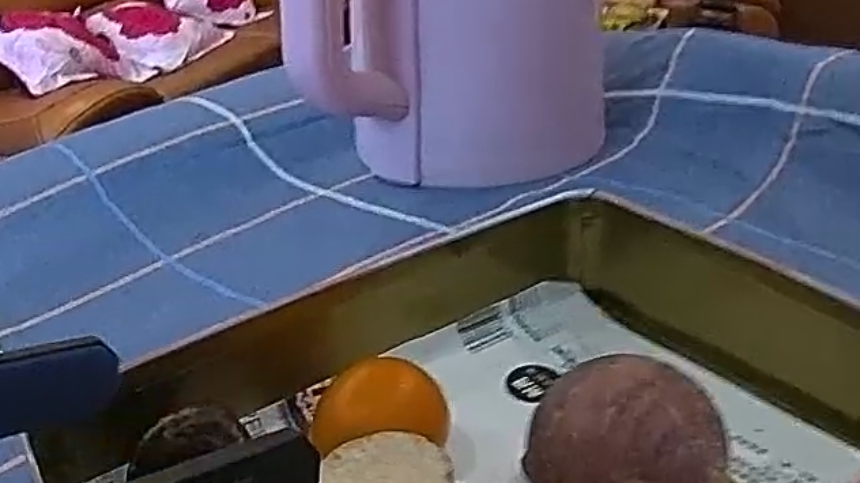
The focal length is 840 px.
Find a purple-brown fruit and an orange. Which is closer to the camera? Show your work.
Purple-brown fruit: at (625, 460), depth ≈ 17.7 cm
Orange: at (383, 392), depth ≈ 21.4 cm
Depths: 17.7 < 21.4
Closer: purple-brown fruit
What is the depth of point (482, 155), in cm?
40.3
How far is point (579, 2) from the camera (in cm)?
38.8
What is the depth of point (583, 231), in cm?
28.9
